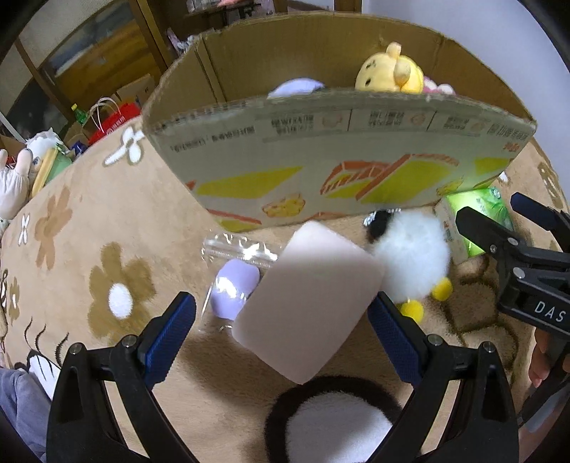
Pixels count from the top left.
Question: Roughly how far is the white fluffy toy seen at <413, 264> from the cardboard box seen at <338, 167> in the actual scene?
Options: 32.4 centimetres | 70.7 centimetres | 14.8 centimetres | 6.8 centimetres
Answer: 6.8 centimetres

Question: Roughly how far is the pale pink foam block seen at <307, 306> from pixel <100, 164> in the actual scene?
Options: 336.5 centimetres | 157.2 centimetres | 34.3 centimetres | 73.5 centimetres
Answer: 34.3 centimetres

Question: Roughly how far is the flowered blanket seen at <107, 256> from pixel <354, 173> in the actual scene?
Options: 13.9 centimetres | 70.0 centimetres | 40.9 centimetres | 23.9 centimetres
Answer: 23.9 centimetres

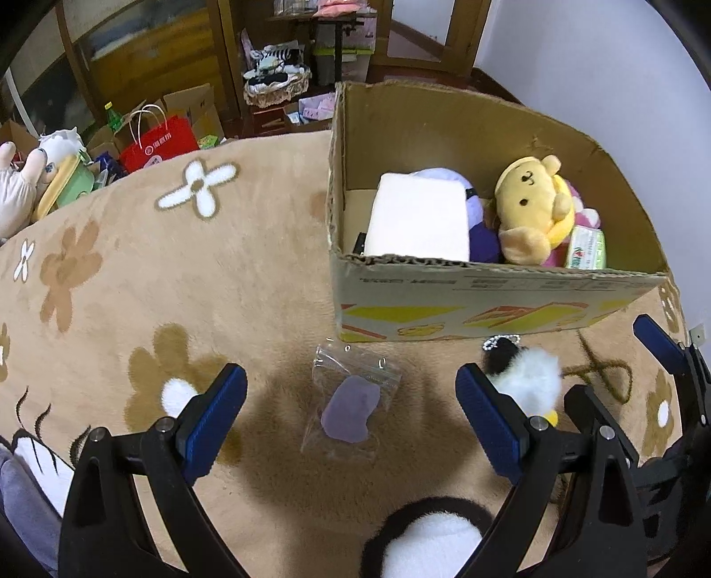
Question: Roughly how far is the blanket seen at <178, 276> from the red paper bag seen at <156, 142> in the actual scene?
Options: 105.7 centimetres | 67.4 centimetres
Answer: 67.4 centimetres

Question: Roughly how far is the yellow plush seen at <529, 209> from pixel <415, 415> in the actual scene?
Options: 32.5 centimetres | 16.0 centimetres | 66.0 centimetres | 7.9 centimetres
Answer: 16.0 centimetres

Question: Roughly how far is pixel <388, 459> from the cardboard box seen at <489, 307> in the actual scene?
Options: 11.4 centimetres | 16.6 centimetres
Answer: 11.4 centimetres

